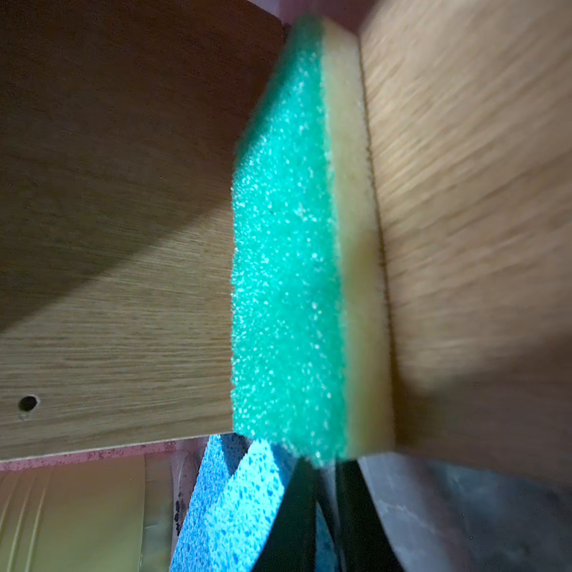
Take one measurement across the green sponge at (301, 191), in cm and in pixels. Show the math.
Real size ≈ 12.7 cm
Opposite edges: (293, 27), (315, 462)
Size in pixels = √((315 − 293)² + (462 − 27)²) = 436 px
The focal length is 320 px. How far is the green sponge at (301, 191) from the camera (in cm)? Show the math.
Distance = focal length × real size ÷ size in pixels = 320 × 12.7 ÷ 436 = 9.3 cm
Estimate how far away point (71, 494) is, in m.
0.254
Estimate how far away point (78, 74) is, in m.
0.153
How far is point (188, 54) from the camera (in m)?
0.187
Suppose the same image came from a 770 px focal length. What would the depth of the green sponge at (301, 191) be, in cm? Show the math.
Distance = focal length × real size ÷ size in pixels = 770 × 12.7 ÷ 436 = 22.4 cm
